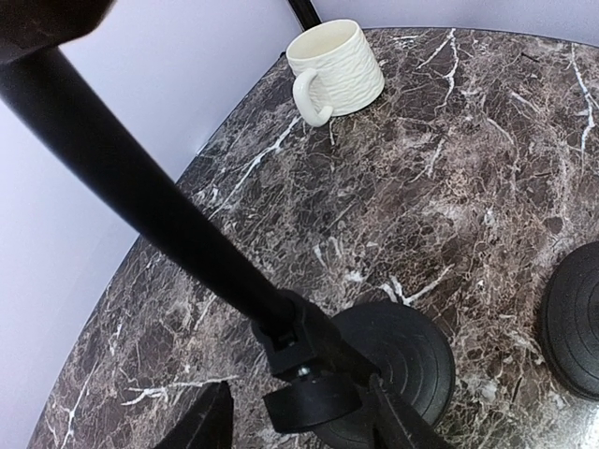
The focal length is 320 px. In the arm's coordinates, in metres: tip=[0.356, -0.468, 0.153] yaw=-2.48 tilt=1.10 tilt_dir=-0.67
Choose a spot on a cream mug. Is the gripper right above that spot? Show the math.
Cream mug: pixel (340, 79)
Going straight down, the gripper lands at: (299, 395)
Gap right in the image ≈ 0.019 m
Gap up in the image ≈ 0.305 m
Image right, in the arm's axes = (cos(yaw), sin(yaw)) = (cos(-2.48), sin(-2.48)) = (-0.789, -0.614)
Image up, in the arm's axes = (-sin(yaw), cos(yaw)) = (0.614, -0.789)
Move = gap right * image right + gap up * image up = 0.019 * (-0.789, -0.614) + 0.305 * (0.614, -0.789) = (0.172, -0.252) m
Target = tip + move = (0.356, -0.468) + (0.172, -0.252) = (0.528, -0.720) m
Length of the move = sqrt(0.172^2 + (-0.252)^2) = 0.305 m
Lined up (within 0.02 m)? 0.305 >= 0.02, so no
